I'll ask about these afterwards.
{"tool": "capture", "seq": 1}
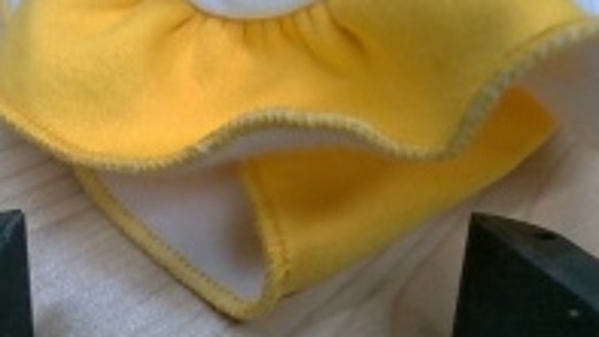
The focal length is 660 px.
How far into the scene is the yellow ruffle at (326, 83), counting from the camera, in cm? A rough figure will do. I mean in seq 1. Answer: 10 cm
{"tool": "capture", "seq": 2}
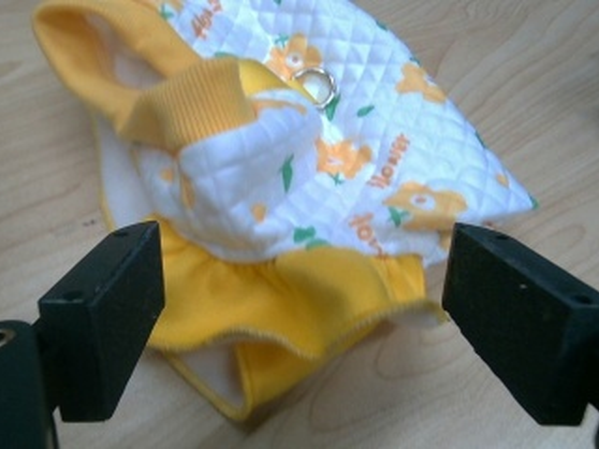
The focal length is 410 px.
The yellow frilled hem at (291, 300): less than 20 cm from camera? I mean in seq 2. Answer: yes
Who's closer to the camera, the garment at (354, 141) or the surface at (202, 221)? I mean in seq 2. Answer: the surface at (202, 221)
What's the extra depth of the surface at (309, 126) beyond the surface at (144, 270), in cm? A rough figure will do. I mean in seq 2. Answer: 6 cm
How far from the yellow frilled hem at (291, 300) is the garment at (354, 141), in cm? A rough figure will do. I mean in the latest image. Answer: 8 cm
